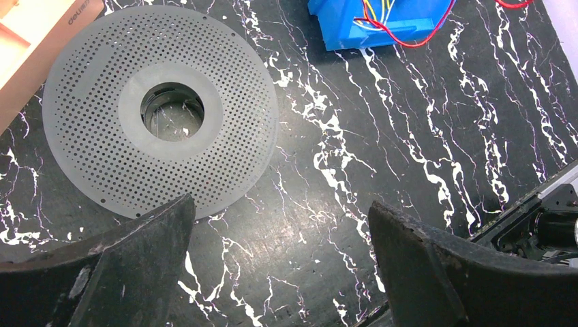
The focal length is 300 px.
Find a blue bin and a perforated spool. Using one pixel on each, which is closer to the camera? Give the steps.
Blue bin: at (354, 30), depth ≈ 33.7 cm
Perforated spool: at (88, 136), depth ≈ 24.2 cm
Depths: 24.2 < 33.7
Answer: perforated spool
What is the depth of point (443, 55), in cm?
44.8
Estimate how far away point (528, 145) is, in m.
0.48
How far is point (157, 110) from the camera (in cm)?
32.3
